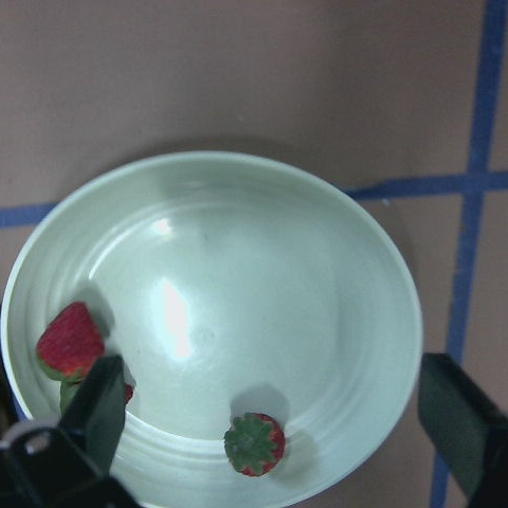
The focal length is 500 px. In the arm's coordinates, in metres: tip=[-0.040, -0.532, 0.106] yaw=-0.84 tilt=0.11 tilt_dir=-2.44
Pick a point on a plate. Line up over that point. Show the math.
Plate: at (236, 276)
Where the gripper would land: (262, 279)
Offset right in the image ≈ -0.012 m
Offset up in the image ≈ 0.001 m
Image right, in the arm's axes = (cos(yaw), sin(yaw)) = (cos(-0.84), sin(-0.84)) = (0.667, -0.745)
Image up, in the arm's axes = (-sin(yaw), cos(yaw)) = (0.745, 0.667)
Move = offset right · image right + offset up · image up = -0.012 · (0.667, -0.745) + 0.001 · (0.745, 0.667) = (-0.007, 0.010) m
New position = tip + move = (-0.040, -0.532) + (-0.007, 0.010) = (-0.047, -0.522) m
Distance to move = √((-0.007)² + 0.010²) = 0.012 m
Lined up before moving (within 0.02 m)? 0.012 < 0.02, so yes
